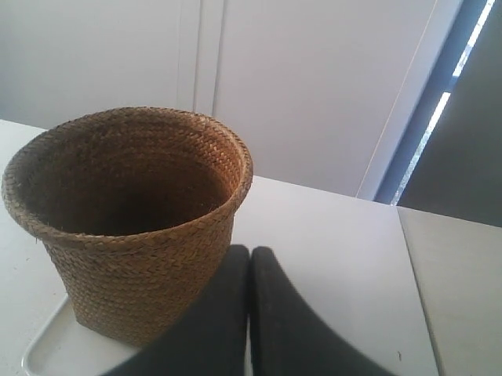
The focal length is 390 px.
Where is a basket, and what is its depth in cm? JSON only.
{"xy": [129, 193], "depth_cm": 58.3}
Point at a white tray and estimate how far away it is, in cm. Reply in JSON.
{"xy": [65, 348], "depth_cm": 49.3}
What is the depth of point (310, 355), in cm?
6.5
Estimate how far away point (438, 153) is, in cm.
109.8
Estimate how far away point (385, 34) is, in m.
1.03
